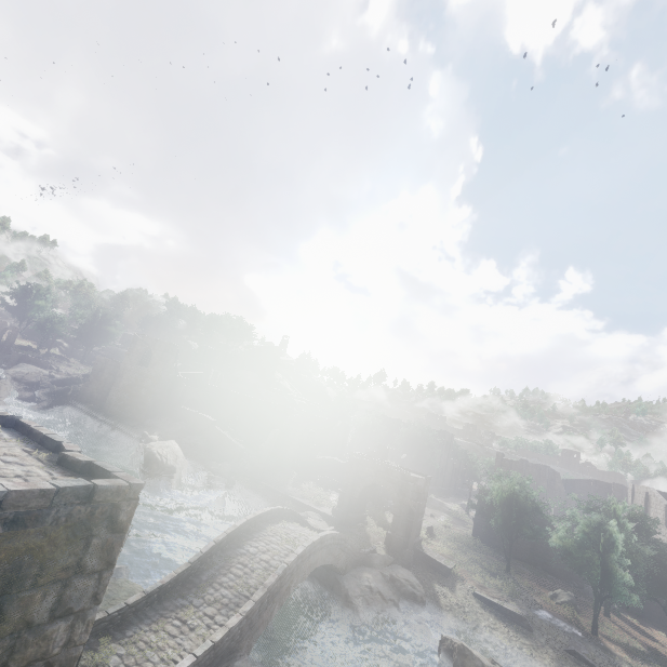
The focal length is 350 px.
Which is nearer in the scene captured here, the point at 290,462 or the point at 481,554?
the point at 481,554

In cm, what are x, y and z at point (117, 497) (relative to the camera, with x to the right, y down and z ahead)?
(-394, 302, 622)

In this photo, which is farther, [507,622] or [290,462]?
[290,462]

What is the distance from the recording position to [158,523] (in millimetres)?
25740

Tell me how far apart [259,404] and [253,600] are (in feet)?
131

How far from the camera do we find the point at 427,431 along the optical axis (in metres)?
71.1

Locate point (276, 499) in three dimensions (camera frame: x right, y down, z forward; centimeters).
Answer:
(-576, 1687, 3437)

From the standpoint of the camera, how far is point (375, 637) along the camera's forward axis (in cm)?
1942

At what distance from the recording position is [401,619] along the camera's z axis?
2148 cm

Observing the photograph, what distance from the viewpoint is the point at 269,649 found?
1620 cm

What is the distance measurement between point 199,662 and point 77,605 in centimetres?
876

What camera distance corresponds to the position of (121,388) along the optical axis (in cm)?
4714

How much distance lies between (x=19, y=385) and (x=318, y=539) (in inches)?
2047

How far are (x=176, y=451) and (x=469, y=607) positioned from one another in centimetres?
2963

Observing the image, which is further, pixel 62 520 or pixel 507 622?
pixel 507 622

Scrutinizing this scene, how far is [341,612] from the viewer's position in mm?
20009

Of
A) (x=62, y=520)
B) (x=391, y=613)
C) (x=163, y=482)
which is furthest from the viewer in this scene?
(x=163, y=482)

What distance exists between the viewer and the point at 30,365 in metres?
52.8

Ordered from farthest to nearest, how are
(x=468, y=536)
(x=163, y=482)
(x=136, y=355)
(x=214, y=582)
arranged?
(x=136, y=355)
(x=468, y=536)
(x=163, y=482)
(x=214, y=582)

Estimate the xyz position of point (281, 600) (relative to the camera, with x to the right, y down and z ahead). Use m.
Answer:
(-2.38, 12.28, 15.60)

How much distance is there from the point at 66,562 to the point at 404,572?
1013 inches

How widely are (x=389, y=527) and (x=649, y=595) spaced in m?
22.1

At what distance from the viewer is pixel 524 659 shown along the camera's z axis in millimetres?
21090
